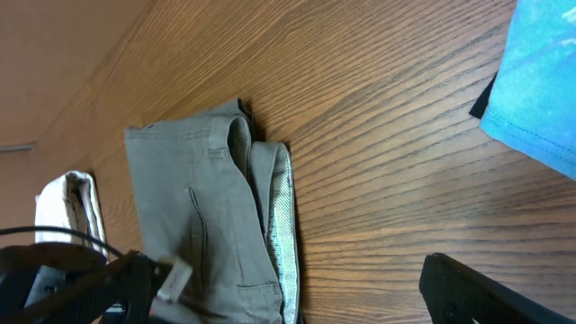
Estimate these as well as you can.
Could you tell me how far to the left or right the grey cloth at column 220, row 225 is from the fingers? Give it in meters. 0.076 left
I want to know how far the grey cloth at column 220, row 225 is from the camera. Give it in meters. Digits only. 0.338
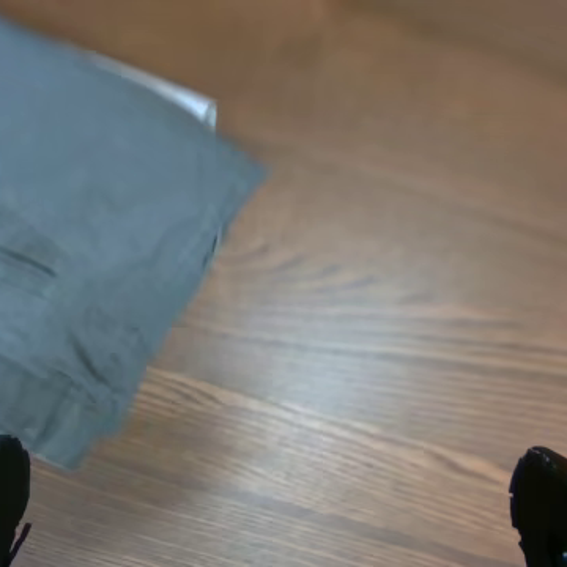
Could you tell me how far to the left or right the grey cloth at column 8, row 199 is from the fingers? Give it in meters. 0.180 left
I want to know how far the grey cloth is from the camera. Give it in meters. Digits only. 0.344
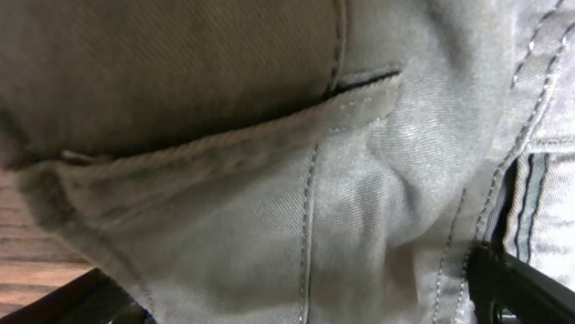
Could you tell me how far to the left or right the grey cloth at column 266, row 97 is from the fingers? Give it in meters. 0.010 left
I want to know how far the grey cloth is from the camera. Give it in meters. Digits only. 0.067
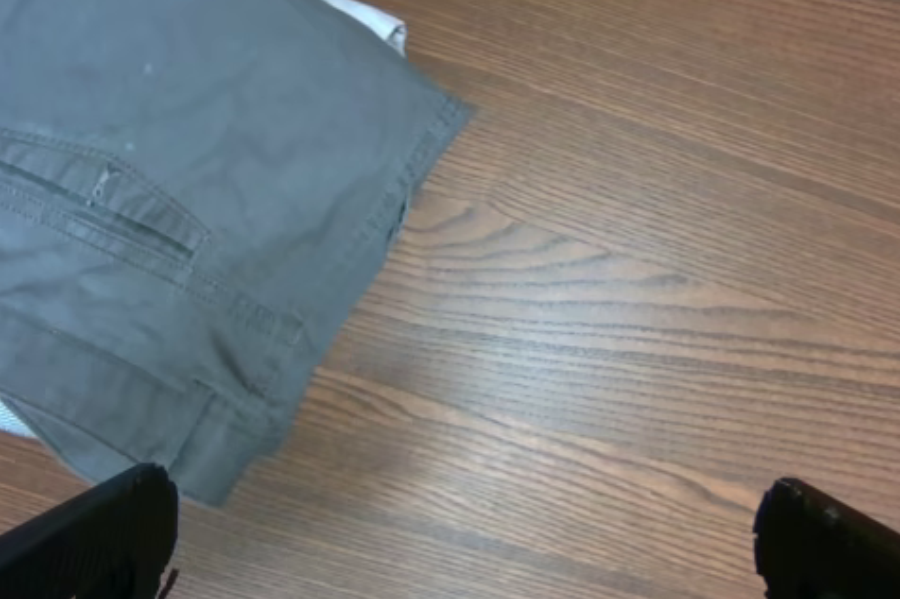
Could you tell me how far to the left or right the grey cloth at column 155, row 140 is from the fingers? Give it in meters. 0.160 left
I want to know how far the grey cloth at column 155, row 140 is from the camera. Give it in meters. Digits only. 0.310
